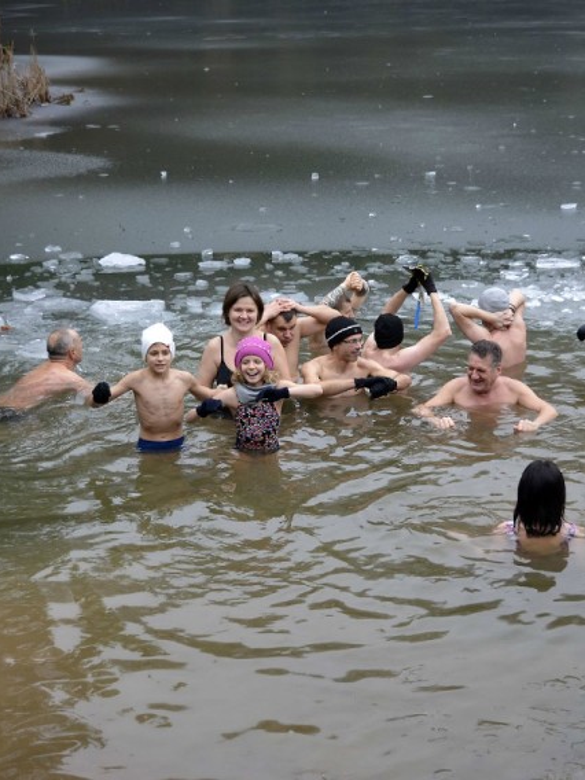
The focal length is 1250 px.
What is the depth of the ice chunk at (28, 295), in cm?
1168.8
